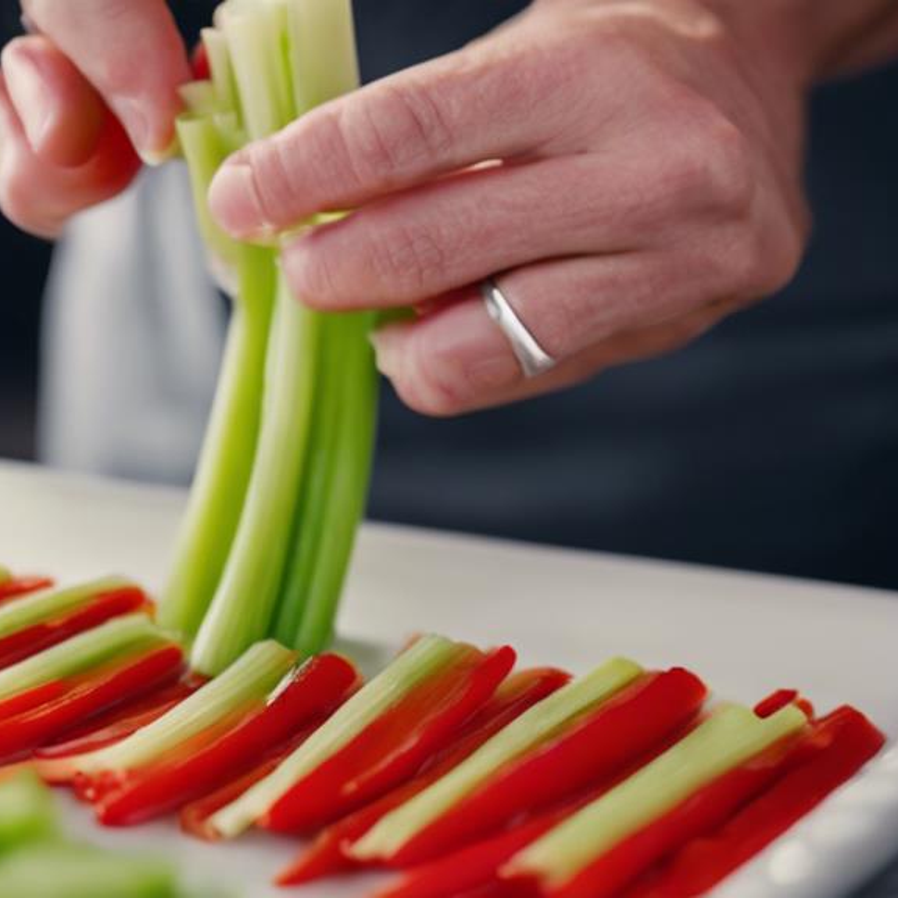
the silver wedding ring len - 0.022 metres
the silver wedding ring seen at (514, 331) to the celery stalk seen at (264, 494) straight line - 0.067 metres
